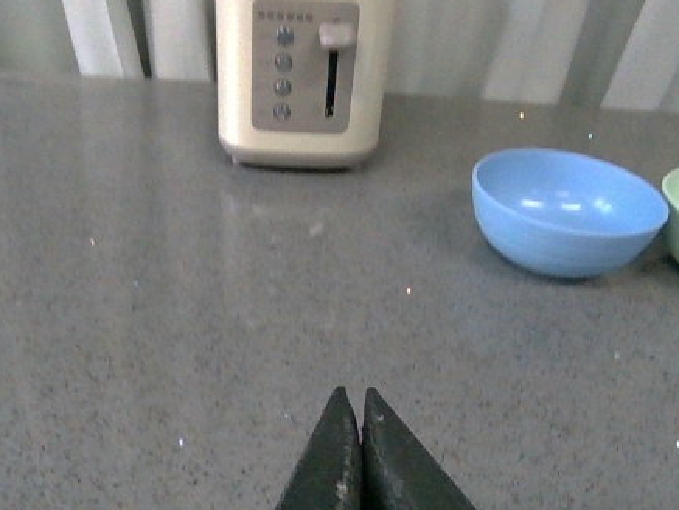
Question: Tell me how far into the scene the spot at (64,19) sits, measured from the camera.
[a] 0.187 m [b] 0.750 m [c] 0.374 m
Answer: b

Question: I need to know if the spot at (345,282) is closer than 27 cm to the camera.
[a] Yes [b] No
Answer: b

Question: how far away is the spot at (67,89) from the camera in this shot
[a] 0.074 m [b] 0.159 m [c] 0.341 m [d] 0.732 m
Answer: d

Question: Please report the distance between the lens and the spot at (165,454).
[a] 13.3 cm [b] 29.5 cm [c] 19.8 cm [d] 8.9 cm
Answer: b

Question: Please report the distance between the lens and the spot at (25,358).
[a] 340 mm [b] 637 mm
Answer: a

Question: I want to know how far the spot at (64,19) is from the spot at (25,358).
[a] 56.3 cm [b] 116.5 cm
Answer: a

